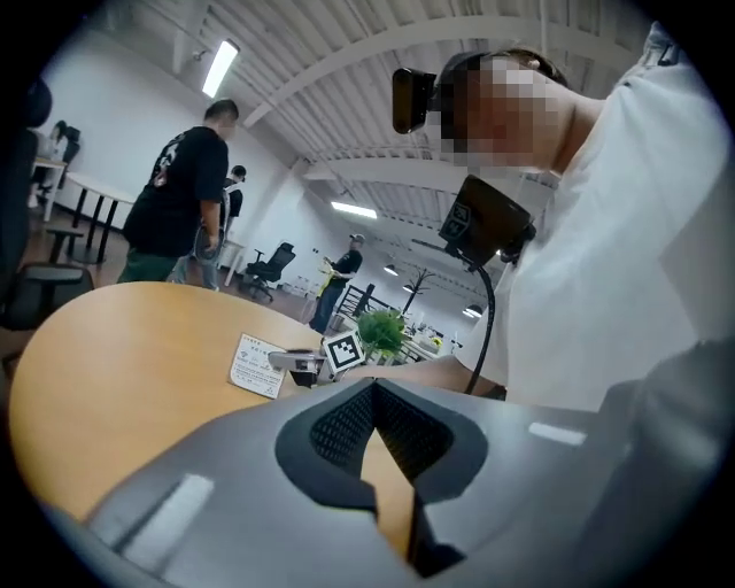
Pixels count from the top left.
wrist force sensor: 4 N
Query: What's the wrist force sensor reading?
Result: The wrist force sensor reads 4 N.
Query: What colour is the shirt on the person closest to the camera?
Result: White
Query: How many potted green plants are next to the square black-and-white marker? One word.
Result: One
Query: I want the one farther from the camera, the card seen at <256, 365> or the surface at <358, 155>.
Result: The surface at <358, 155>
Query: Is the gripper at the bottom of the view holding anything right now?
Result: No, there's nothing between its jaws.
Query: Is the surface at <418, 237> nearer to the camera than the surface at <288, 247>, or the other way round?
Result: The surface at <288, 247>
